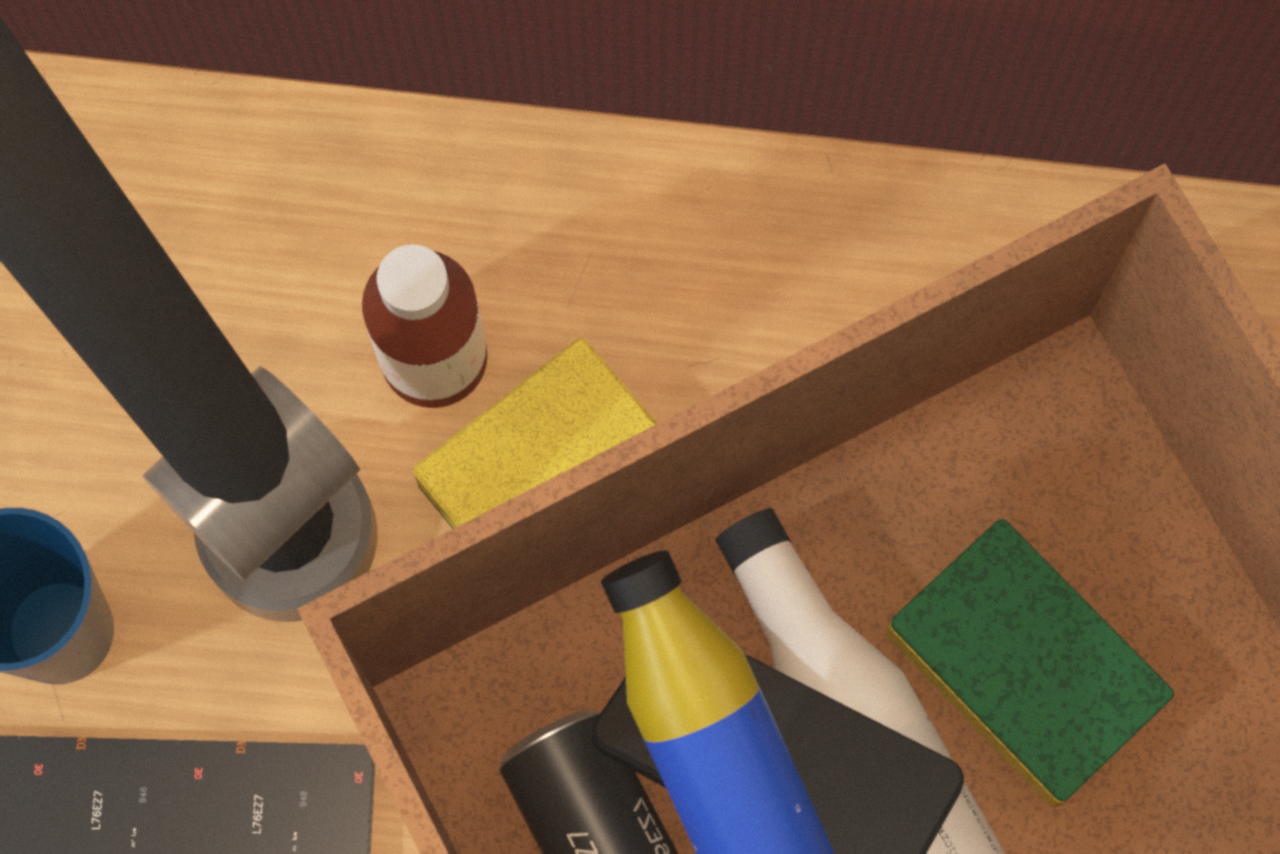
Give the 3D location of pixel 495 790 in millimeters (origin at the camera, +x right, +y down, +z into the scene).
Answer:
(-66, 165, 1159)

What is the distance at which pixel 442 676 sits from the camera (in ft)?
3.849

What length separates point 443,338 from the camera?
1125 mm

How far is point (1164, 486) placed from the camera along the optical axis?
3.922 feet

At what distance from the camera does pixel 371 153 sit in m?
1.243

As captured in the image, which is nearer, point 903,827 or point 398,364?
point 903,827

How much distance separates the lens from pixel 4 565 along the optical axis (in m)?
1.142

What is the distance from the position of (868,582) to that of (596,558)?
0.128 meters

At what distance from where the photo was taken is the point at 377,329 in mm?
1128

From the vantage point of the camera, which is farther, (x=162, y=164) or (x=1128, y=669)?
(x=162, y=164)

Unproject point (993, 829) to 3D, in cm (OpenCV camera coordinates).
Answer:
(16.0, 18.2, 115.4)

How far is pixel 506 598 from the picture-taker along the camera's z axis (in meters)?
1.141

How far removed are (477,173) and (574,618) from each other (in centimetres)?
22.5

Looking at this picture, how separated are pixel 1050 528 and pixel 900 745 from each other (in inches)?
6.10

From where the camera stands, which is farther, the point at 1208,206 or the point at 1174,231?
the point at 1208,206

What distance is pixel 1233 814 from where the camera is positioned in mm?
1156

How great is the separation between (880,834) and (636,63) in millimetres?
700
